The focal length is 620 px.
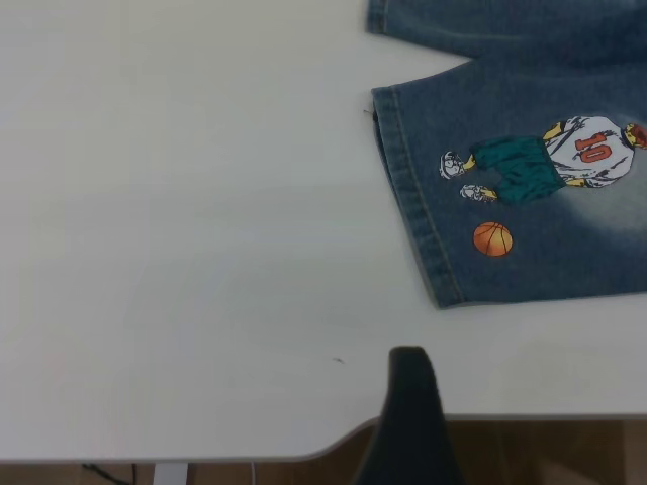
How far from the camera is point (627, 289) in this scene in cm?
40.4

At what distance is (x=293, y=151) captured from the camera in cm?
46.8

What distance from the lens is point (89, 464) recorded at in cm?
35.9

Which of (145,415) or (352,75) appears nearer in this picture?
(145,415)

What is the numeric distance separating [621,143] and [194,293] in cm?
32.4

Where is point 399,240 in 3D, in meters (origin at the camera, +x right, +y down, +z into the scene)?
(0.048, -0.005, 0.426)

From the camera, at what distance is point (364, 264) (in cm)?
41.7

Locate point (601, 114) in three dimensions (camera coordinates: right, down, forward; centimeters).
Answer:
(20.3, -10.1, 46.9)

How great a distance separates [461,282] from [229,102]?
0.233 metres

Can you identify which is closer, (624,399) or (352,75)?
(624,399)

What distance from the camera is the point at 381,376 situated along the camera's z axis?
0.376m

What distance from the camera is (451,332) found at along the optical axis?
1.282 feet

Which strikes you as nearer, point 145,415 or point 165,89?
point 145,415

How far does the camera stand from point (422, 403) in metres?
0.101

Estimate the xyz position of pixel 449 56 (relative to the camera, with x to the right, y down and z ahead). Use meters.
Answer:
(0.098, -0.159, 0.512)

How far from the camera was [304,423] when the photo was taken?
36.1 cm

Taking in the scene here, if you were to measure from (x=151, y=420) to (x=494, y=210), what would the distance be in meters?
0.263

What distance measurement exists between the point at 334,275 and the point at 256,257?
0.055 m

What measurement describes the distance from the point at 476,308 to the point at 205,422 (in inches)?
7.16

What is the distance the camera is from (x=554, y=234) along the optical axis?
0.424 metres

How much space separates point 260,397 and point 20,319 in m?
0.163
